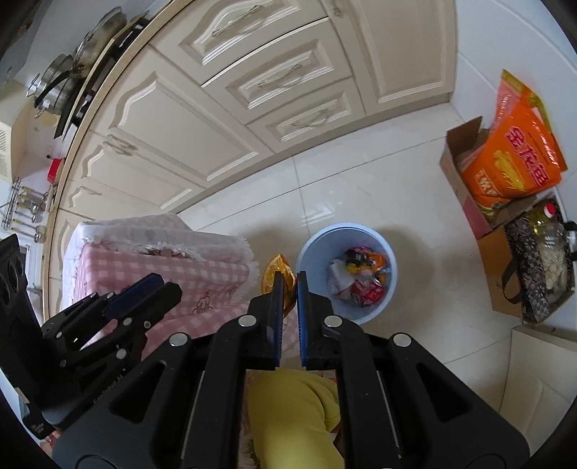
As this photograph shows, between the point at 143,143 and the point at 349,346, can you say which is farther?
the point at 143,143

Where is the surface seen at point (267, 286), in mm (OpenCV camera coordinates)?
(-14, 38, 128)

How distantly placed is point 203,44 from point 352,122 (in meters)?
0.61

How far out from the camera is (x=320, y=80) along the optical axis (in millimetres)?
581

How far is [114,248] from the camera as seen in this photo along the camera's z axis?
242 millimetres

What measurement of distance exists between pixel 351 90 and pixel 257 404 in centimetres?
84.6

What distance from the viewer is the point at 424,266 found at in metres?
0.63

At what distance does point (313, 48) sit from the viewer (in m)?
0.47

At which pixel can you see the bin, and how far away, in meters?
(314, 245), 0.566 meters

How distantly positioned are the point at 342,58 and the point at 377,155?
0.40 metres

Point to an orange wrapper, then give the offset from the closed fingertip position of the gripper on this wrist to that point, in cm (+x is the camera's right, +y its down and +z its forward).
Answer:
(276, 272), offset (-0.9, -0.9, -0.8)

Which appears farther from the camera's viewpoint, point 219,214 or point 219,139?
point 219,214

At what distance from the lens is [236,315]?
0.30m

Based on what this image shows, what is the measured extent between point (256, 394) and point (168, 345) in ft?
0.99

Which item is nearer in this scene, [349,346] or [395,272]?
[349,346]

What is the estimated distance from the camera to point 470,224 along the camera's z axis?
56.6 centimetres

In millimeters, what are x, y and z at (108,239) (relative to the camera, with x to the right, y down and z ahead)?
(-267, 25, 246)

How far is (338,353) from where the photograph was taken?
0.223 feet

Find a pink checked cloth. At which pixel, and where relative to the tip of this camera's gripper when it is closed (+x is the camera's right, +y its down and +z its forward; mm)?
(162,259), offset (-191, 20, 159)

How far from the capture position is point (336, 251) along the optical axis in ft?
2.21
